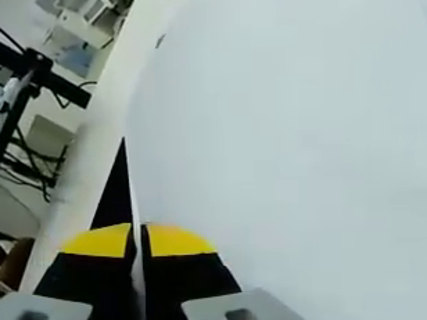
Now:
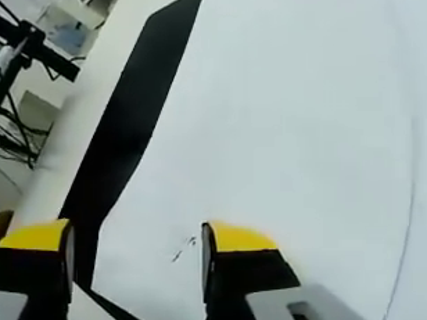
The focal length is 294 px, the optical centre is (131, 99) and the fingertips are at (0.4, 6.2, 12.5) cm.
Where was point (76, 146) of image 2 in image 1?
[94, 179]
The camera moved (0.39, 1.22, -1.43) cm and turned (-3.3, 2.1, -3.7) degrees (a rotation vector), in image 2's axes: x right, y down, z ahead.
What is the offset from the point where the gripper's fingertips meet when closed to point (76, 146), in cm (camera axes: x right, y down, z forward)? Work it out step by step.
In image 1: (94, 179)
Lens distortion: too large to triangulate
Depth by eye ≈ 34.7 cm
Right of the camera ≈ -6.6 cm
Down from the camera ≈ 5.7 cm
From the fingertips = (right, down, depth) - fingertips = (-6.6, 5.7, 34.7) - (0.4, 6.2, 12.5) = (-7.0, -0.5, 22.2) cm
Between the fingers? no
